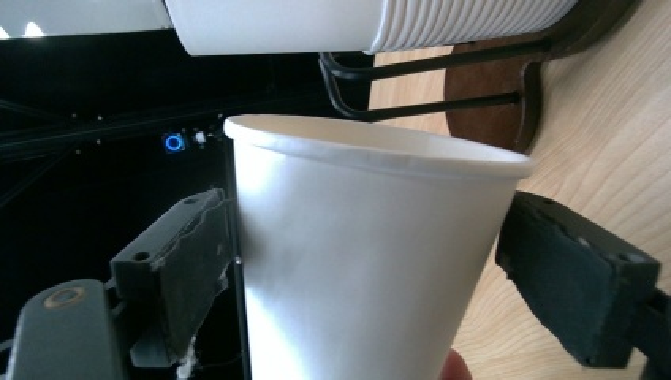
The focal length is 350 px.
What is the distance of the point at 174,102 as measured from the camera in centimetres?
125.8

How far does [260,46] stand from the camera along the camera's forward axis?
0.16 metres

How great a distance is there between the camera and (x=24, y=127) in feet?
3.71

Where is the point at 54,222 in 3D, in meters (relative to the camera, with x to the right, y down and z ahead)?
(-1.053, 0.124, 1.283)

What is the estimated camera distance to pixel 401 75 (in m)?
0.18

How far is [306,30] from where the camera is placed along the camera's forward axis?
154 millimetres

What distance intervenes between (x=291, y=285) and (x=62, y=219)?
1588 mm

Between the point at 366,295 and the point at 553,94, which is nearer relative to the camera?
the point at 366,295

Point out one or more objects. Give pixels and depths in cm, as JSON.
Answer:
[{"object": "cup", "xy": [364, 262], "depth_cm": 6.2}]

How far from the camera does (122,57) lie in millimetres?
1152

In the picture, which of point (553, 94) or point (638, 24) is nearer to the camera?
point (638, 24)

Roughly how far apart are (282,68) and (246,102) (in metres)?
0.20

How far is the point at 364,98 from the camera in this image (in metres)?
1.45

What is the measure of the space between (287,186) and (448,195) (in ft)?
0.09

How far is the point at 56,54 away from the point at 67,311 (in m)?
1.42

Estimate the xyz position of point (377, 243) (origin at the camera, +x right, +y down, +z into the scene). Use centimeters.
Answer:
(0.7, 0.9, 6.0)

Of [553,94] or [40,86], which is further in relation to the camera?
[40,86]

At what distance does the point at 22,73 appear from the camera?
43.04 inches
